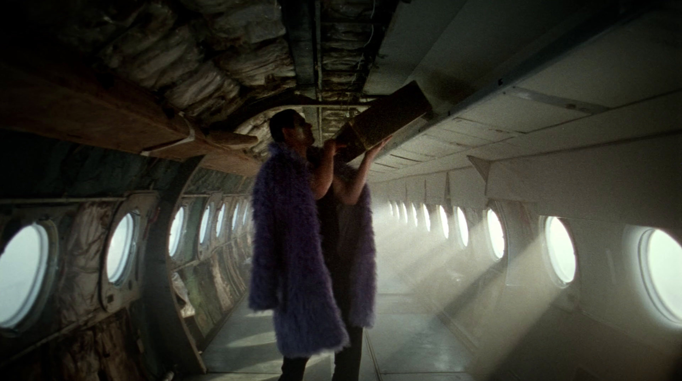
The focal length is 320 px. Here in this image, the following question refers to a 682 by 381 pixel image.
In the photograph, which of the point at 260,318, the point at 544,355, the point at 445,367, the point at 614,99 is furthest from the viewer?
the point at 260,318

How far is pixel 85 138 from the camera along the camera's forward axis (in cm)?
222

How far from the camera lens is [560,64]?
4.38 ft

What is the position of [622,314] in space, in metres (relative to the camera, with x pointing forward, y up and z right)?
(2.96, -1.16, 2.64)

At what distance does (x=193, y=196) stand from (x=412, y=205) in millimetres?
7061

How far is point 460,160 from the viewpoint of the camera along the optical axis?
189 inches

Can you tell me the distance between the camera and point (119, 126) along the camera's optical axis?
2117 millimetres

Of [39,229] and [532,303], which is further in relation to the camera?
[532,303]

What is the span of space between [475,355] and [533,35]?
4360 millimetres

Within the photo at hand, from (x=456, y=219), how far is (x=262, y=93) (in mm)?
5413

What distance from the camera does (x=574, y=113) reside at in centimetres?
192

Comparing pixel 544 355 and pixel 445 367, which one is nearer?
pixel 544 355

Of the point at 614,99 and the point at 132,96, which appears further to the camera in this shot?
the point at 132,96

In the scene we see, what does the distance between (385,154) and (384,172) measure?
333 centimetres

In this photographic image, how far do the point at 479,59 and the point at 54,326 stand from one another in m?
4.34

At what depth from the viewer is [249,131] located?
16.6 feet

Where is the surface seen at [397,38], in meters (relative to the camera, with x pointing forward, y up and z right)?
(2.33, 1.12, 0.42)

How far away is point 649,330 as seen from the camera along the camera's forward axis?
2680 millimetres

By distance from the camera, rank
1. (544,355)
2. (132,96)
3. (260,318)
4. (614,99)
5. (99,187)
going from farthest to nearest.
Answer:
(260,318), (544,355), (99,187), (132,96), (614,99)

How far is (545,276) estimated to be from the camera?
4.12 metres

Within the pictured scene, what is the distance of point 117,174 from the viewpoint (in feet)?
10.9

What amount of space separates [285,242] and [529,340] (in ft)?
12.4

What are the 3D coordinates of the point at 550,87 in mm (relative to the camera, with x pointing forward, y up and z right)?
(1605, 523, 1065)
